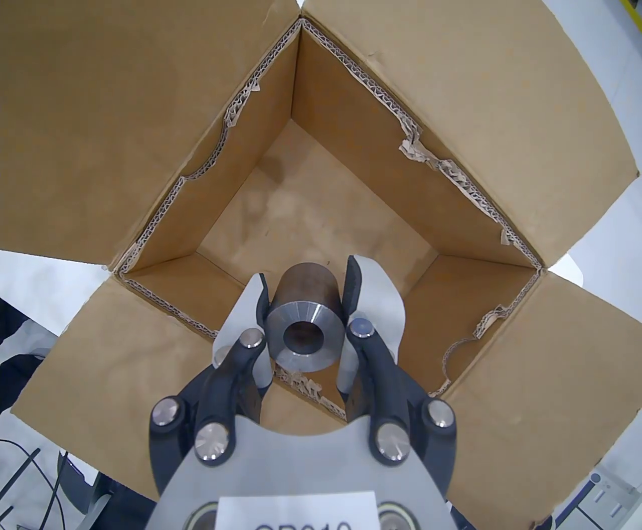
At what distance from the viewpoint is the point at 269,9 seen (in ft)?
0.461

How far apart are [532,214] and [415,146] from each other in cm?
12.3

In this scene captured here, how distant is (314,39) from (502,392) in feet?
1.078

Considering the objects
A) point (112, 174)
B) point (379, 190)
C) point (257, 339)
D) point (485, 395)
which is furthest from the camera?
point (379, 190)

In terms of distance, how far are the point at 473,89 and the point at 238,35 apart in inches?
6.65

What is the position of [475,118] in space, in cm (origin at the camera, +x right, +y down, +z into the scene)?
(12.5, -11.3, 17.7)

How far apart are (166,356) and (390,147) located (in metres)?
0.258

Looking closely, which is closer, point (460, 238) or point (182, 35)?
point (182, 35)

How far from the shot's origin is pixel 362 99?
0.606 ft

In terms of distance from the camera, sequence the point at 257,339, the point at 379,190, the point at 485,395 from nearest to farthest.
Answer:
the point at 257,339 → the point at 485,395 → the point at 379,190

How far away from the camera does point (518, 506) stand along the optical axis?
6.88 inches

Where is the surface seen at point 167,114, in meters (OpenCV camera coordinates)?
(-0.087, -0.090, 0.139)

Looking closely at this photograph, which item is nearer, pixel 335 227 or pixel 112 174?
pixel 112 174

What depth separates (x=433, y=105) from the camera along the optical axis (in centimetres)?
17.4

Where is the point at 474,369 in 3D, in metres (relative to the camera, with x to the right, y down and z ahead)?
(0.155, 0.101, 0.228)

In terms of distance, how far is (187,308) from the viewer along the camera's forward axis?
20.7cm

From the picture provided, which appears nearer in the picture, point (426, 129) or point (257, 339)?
point (257, 339)

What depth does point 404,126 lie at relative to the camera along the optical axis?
0.597 ft

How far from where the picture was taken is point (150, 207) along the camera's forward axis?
0.571 feet

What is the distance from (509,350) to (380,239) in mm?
199

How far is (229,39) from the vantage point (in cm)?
13.7

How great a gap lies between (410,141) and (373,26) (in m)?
0.084

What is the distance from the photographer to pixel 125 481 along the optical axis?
16.7 centimetres
